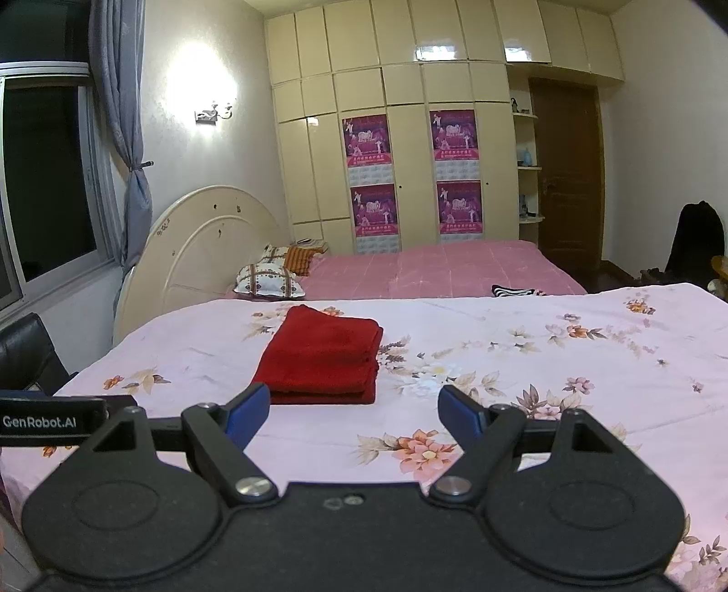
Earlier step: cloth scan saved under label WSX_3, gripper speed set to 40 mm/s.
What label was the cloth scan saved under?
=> The cloth scan was saved under the label WSX_3.
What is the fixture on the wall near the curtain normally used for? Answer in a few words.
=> Lighting the room
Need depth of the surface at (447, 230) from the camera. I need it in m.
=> Around 2.83 m
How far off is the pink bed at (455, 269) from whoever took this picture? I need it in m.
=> Around 1.80 m
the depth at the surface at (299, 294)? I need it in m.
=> Around 1.76 m
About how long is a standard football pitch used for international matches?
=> A football pitch for international matches is about 100 to 110 metres long.
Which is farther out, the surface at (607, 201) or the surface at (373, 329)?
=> The surface at (607, 201)
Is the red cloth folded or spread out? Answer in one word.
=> Folded
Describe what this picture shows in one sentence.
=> A black gripper faces a surface covered with a pale pink floral cloth with a red cloth on it, in a room with a bed, tall cream cupboards and a window.
